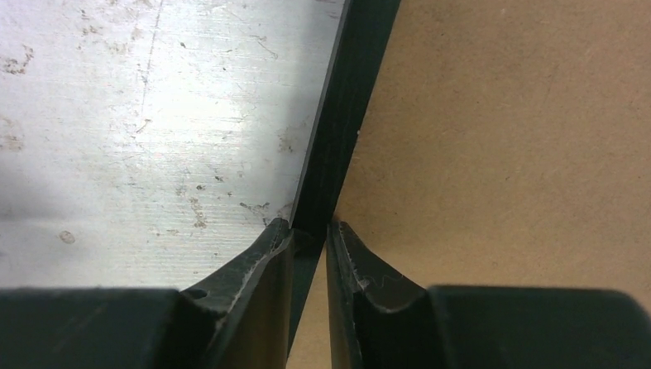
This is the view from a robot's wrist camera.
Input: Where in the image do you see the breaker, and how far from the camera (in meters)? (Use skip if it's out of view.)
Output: skip
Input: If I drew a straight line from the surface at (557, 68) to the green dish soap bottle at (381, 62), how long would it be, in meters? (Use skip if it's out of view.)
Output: skip
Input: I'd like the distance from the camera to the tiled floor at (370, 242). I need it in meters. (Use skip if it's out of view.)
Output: skip
Input: Work out how far the black rail at (357, 83) is from the camera's viewpoint. I need it in meters. (Use skip if it's out of view.)
Output: 0.119 m.
